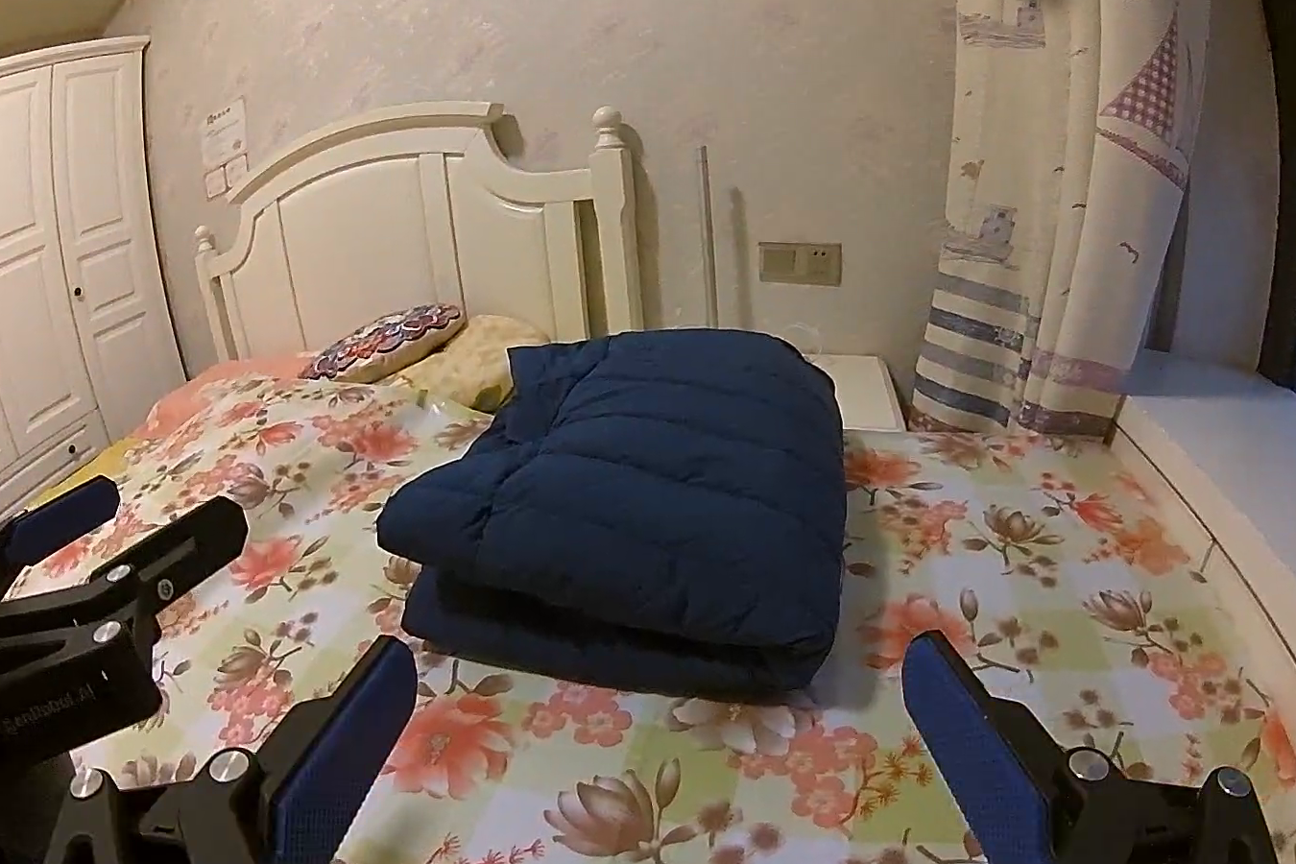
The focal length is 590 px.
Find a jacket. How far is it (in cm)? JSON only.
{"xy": [649, 505], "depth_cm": 30.0}
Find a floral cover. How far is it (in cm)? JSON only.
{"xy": [659, 803], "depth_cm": 25.2}
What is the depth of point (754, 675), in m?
0.290
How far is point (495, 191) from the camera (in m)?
1.211
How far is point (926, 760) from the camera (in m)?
0.253
